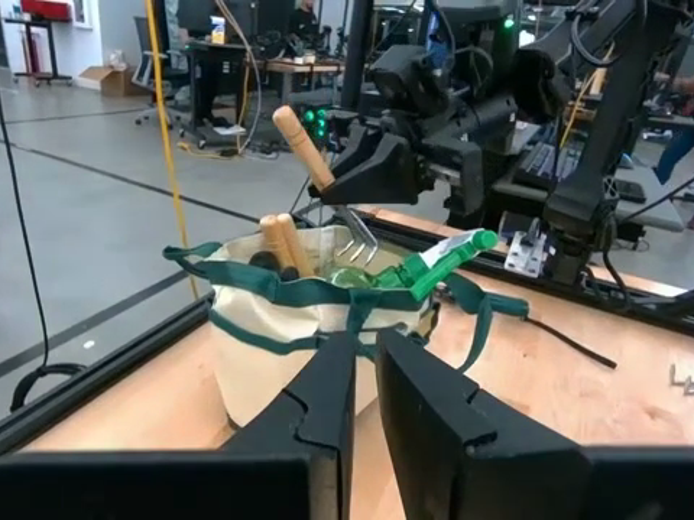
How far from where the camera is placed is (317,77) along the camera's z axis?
4.967 m

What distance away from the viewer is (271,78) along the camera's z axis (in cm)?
472.9

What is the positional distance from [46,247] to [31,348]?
88.2 cm

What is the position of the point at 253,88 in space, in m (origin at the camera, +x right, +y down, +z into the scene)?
(-0.954, -1.735, 4.694)

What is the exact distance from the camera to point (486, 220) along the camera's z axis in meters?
1.090

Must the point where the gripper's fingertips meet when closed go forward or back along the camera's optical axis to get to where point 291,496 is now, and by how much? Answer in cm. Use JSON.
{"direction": "back", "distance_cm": 7.5}

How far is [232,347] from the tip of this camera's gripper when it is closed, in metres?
0.255

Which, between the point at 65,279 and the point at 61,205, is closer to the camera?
the point at 65,279

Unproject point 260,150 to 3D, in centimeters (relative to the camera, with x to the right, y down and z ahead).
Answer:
(-84.5, -105.9, 450.9)

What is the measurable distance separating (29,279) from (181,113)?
3215mm

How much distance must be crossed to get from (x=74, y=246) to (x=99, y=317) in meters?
0.708

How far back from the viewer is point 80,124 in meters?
4.475

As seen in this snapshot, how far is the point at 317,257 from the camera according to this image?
1.414 ft

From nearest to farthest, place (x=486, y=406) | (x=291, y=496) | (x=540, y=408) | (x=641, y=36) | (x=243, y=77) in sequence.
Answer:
(x=291, y=496), (x=486, y=406), (x=540, y=408), (x=641, y=36), (x=243, y=77)

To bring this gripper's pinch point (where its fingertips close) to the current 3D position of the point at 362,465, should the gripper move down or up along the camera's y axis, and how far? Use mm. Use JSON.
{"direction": "down", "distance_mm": 146}

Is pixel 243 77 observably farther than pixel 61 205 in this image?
Yes

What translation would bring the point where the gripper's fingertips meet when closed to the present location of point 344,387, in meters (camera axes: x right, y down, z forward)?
(-0.003, 0.001, -0.034)

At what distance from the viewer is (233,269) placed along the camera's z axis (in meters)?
0.349

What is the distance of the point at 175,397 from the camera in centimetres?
41.0

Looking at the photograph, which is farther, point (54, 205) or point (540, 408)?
point (54, 205)

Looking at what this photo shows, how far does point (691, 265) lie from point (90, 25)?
649.6 cm

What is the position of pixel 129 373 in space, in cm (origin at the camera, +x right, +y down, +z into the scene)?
(-20.6, 10.7, 42.6)

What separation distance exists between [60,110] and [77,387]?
18.738 ft

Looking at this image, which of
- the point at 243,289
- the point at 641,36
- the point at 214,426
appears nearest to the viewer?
the point at 243,289

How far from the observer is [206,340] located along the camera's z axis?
1.607 feet

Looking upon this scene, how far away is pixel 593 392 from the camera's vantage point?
1.681 feet

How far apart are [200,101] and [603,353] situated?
4.451 metres
